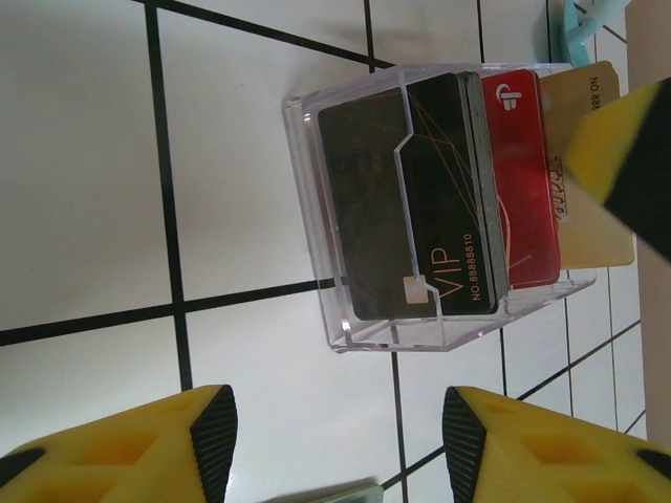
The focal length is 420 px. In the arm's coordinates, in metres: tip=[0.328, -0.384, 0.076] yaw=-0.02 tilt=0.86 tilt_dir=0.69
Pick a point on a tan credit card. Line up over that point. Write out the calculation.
Tan credit card: at (594, 240)
Spot straight below the gripper: (214, 360)
Gap right in the picture ≈ 0.139 m
Gap up in the picture ≈ 0.045 m
Picture right, in the arm's axes = (cos(yaw), sin(yaw)) = (cos(-0.02), sin(-0.02)) = (1.000, -0.020)
Picture up, in the arm's axes = (-sin(yaw), cos(yaw)) = (0.020, 1.000)
Move = gap right * picture right + gap up * picture up = 0.139 * (1.000, -0.020) + 0.045 * (0.020, 1.000) = (0.140, 0.042) m
Goal = tip + move = (0.328, -0.384) + (0.140, 0.042) = (0.468, -0.342) m
Length of the move = sqrt(0.140^2 + 0.042^2) = 0.146 m
Lined up to begin with (within 0.02 m)? 0.146 >= 0.02, so no
